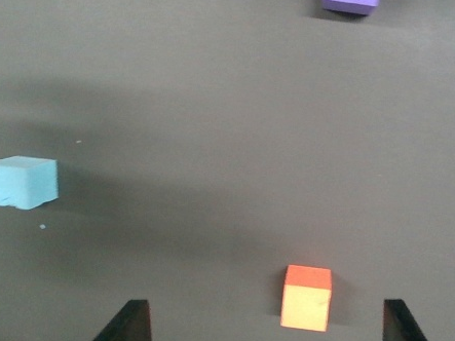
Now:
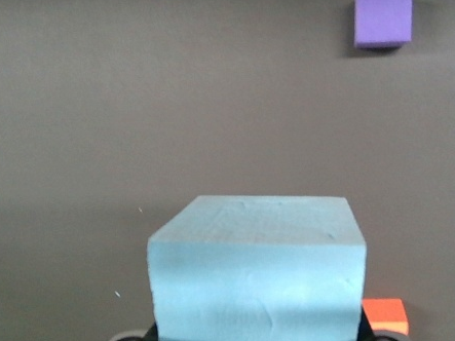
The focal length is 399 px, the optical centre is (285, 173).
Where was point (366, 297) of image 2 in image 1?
[294, 263]
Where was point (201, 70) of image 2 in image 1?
[163, 4]
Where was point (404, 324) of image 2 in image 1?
[327, 291]
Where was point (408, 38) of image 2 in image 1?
[374, 4]
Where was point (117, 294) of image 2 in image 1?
[43, 226]
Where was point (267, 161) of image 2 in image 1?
[217, 111]
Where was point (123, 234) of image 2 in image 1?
[57, 164]
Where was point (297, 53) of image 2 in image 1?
[263, 4]
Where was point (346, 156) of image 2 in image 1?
[297, 118]
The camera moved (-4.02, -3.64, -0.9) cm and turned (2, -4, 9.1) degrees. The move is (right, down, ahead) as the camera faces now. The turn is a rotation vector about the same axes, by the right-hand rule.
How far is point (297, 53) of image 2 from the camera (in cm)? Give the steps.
Match in image 1: (263, 4)
Lens distortion: small
Without the rotation = (263, 4) rotated by (-2, 4, -9.1) degrees = (266, 24)
Shift in x = 266 - 297 = -31 px
Pixels from centre = 266 - 285 = -19 px
Depth = (focal length * move right - pixels from centre * move ahead) / shift = (399 * (-4.02) - (-19) * (-0.9)) / (-31) = (-1603.98 - 17.1) / (-31) = -1621.08 / (-31) = 52.3 cm
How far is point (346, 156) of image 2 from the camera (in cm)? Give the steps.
Match in image 1: (297, 118)
Lens distortion: small
Without the rotation = (297, 118) rotated by (-2, 4, -9.1) degrees = (317, 128)
Shift in x = 317 - 346 = -29 px
Pixels from centre = 317 - 285 = 32 px
Depth = (focal length * move right - pixels from centre * move ahead) / shift = (399 * (-4.02) - 32 * (-0.9)) / (-29) = (-1603.98 - (-28.8)) / (-29) = -1575.18 / (-29) = 54.3 cm
